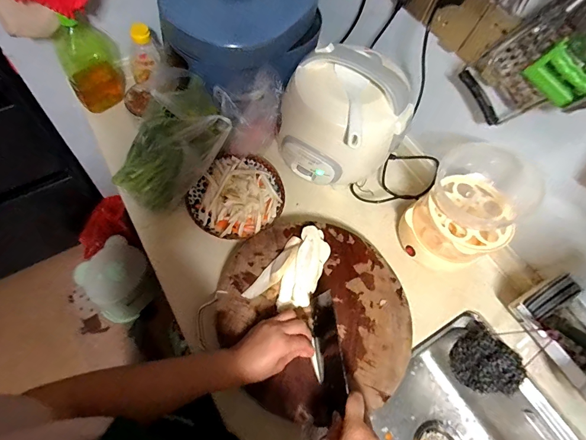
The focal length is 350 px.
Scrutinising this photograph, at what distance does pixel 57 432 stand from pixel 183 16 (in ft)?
2.071

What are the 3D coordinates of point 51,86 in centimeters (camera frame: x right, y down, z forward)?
(-54.9, -30.3, 71.5)

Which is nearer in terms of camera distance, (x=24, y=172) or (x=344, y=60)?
(x=344, y=60)

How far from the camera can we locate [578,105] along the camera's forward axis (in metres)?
0.472

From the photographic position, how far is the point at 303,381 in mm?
540

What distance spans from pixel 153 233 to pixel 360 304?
40.4 centimetres

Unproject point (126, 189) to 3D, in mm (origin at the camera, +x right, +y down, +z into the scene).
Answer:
(-325, -60, 638)

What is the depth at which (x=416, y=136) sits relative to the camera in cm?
84.7

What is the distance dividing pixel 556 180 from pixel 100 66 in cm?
86.9

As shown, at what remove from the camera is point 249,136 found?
0.691 metres

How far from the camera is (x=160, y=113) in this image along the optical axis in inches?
22.41

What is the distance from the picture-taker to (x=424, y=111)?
2.743 ft

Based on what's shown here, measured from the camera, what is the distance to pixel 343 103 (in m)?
0.607

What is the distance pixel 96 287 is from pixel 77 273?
0.089 m

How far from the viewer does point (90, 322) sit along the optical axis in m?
1.322

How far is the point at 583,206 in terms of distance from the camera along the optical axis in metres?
0.560

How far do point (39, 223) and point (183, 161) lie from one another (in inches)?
41.20

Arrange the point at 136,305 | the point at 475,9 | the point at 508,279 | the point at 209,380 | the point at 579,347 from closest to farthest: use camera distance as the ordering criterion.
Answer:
the point at 209,380, the point at 475,9, the point at 579,347, the point at 508,279, the point at 136,305

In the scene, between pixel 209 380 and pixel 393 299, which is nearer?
pixel 209 380

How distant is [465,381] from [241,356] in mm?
419

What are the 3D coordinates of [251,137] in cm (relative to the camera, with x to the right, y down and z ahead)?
(-8.7, -16.9, 69.3)

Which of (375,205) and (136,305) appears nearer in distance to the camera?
(375,205)

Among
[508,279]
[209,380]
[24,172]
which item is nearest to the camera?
[209,380]
